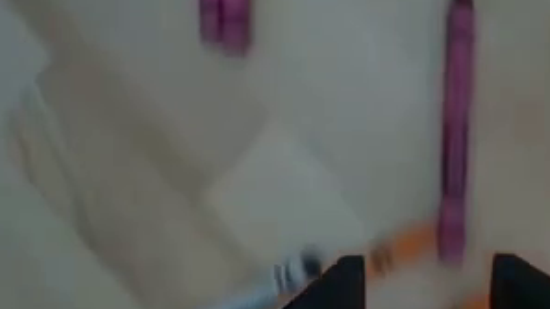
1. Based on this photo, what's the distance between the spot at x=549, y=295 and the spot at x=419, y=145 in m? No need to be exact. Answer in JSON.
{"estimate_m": 0.12}
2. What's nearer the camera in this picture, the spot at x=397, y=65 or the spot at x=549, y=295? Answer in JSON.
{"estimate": "spot at x=549, y=295"}
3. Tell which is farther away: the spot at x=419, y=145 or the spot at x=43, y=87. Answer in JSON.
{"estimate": "spot at x=43, y=87"}
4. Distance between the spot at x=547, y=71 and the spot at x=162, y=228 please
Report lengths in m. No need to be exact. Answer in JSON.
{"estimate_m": 0.15}
